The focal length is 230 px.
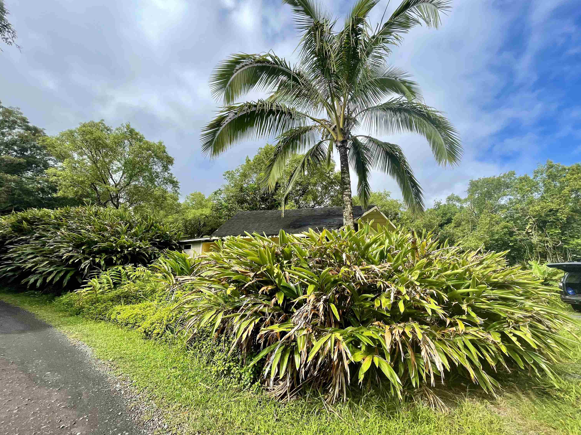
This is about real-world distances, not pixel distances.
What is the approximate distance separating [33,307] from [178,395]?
6092 mm

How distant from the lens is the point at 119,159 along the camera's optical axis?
50.5 ft

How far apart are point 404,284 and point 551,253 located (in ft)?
71.1

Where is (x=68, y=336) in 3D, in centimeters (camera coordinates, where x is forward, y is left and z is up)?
(380, 367, -197)

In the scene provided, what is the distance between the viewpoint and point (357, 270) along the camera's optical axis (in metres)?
2.17

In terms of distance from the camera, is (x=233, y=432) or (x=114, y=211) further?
(x=114, y=211)

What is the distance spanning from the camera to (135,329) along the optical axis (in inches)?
154

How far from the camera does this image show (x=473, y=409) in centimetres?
195

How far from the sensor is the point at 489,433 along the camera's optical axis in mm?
1708

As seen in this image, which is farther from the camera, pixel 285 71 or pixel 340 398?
pixel 285 71

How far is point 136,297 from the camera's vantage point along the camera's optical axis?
16.1 ft

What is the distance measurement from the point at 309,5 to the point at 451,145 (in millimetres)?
5029

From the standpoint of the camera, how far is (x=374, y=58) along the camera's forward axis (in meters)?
5.65

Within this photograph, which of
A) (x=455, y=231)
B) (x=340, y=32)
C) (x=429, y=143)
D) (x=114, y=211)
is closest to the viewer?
(x=340, y=32)

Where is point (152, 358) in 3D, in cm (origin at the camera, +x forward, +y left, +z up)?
(293, 176, -180)

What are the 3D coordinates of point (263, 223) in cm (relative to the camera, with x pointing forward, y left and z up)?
(1332, 159, -35)

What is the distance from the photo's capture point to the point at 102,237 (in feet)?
20.7

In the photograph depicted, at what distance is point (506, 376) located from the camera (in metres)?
2.38

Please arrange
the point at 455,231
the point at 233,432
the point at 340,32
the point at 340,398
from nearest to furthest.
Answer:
the point at 233,432 → the point at 340,398 → the point at 340,32 → the point at 455,231

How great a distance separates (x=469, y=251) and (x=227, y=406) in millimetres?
3419

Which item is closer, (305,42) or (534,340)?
(534,340)

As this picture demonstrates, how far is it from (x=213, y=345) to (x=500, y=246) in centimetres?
2226

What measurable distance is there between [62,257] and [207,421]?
6713mm
